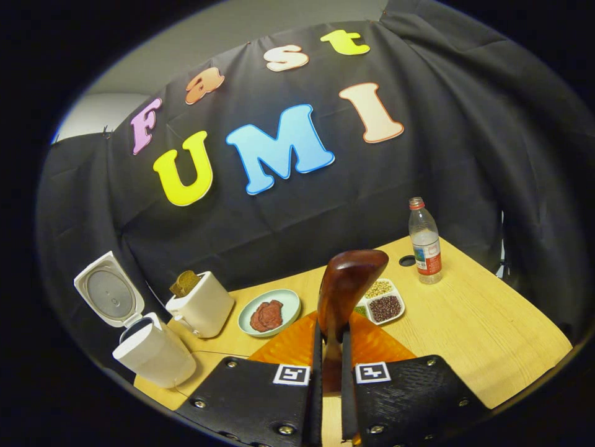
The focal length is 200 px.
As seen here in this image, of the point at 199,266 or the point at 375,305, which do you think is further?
the point at 199,266

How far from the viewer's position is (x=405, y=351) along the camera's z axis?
69mm

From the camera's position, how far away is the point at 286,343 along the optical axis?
0.09 meters

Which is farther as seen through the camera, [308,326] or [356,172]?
[356,172]

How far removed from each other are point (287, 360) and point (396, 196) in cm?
69.7

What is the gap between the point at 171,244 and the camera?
80.7 cm

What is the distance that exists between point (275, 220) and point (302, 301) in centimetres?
35.0

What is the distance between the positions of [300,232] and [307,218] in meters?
0.07

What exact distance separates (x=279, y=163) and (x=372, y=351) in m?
0.69

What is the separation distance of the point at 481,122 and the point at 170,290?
3.789ft

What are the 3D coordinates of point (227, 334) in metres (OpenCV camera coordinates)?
(-0.226, 0.368, 0.485)

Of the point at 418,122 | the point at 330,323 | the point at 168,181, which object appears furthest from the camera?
the point at 168,181

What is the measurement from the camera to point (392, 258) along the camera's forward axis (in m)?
0.53

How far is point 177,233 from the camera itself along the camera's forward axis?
79.6cm

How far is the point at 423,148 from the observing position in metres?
0.57

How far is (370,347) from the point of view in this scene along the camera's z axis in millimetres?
78

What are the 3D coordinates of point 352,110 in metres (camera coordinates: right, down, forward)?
(0.181, -0.466, 0.592)

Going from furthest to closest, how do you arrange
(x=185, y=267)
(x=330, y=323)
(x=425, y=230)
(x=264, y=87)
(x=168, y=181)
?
(x=185, y=267) → (x=168, y=181) → (x=264, y=87) → (x=425, y=230) → (x=330, y=323)

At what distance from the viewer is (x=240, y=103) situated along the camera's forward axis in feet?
2.13

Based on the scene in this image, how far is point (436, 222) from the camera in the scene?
2.025ft

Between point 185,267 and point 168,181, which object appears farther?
point 185,267

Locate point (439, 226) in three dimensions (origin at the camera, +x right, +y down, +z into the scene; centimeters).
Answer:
(52.9, 1.0, 60.8)

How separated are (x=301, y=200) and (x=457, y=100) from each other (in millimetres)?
735
